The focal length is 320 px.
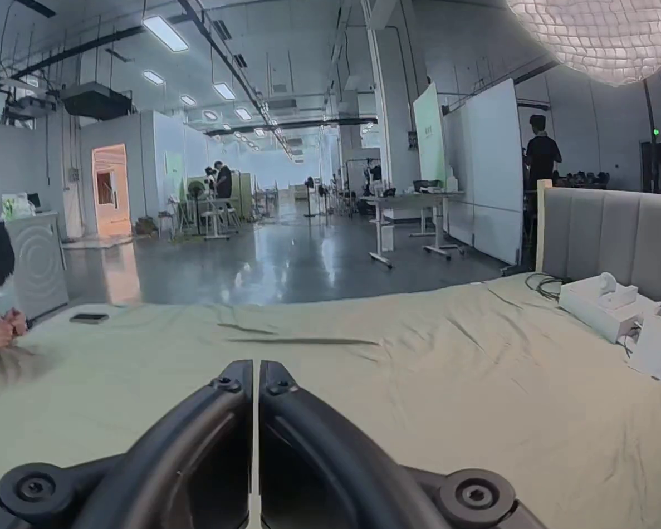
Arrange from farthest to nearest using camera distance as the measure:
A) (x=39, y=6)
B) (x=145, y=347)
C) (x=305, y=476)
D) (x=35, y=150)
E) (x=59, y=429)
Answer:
(x=35, y=150) > (x=39, y=6) > (x=145, y=347) > (x=59, y=429) > (x=305, y=476)

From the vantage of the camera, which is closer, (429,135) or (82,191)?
(429,135)

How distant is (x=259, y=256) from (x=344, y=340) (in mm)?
3455

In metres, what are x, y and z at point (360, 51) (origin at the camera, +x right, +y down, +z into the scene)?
(0.899, -4.774, 6.144)

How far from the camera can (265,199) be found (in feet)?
22.381

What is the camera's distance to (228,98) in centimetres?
657.7

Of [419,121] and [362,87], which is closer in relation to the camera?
[419,121]

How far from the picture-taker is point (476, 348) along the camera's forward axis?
2.434 ft

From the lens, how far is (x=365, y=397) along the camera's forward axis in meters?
0.594

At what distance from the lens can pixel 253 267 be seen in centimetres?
364.9

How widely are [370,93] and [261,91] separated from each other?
2794mm

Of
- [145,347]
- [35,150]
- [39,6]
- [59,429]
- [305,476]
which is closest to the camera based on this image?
[305,476]

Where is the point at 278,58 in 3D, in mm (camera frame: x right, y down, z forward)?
(-1057, -4912, 6400)

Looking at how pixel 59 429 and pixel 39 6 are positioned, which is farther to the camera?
pixel 39 6

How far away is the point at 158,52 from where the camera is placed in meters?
5.065

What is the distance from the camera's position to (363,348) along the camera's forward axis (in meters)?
0.785

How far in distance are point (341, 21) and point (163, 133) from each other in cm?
472.7

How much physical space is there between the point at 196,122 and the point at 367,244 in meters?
5.481

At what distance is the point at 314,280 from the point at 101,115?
6.596 metres

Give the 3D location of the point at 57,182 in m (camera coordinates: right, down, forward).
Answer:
(-6.063, -1.729, 5.083)

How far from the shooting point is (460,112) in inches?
140.74

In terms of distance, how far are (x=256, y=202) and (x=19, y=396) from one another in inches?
262.49

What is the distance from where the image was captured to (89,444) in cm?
37.8
